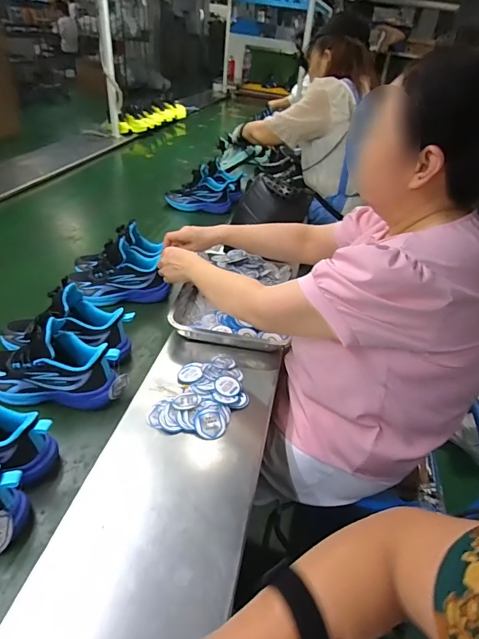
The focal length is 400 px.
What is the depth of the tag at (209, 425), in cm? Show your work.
Opposite edges: (194, 420), (228, 420)
Real size ≈ 5.7 cm
Size in the image = 228 - 194 = 34 px
Distance = focal length · real size / size in the image = 400 · 5.7 / 34 = 67.1 cm
